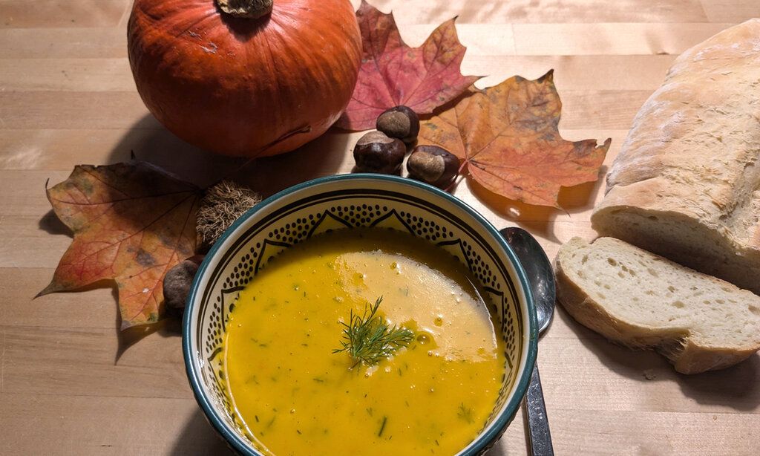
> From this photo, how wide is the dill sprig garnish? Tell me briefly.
Maybe 2.8 cm.
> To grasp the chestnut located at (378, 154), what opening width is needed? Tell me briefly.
Looks like 2.9 cm.
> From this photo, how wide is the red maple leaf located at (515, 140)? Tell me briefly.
About 10.0 cm across.
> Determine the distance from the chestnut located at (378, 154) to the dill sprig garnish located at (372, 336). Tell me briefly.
Close to 13.4 cm.
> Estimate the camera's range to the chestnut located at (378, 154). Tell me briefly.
About 48.9 cm.
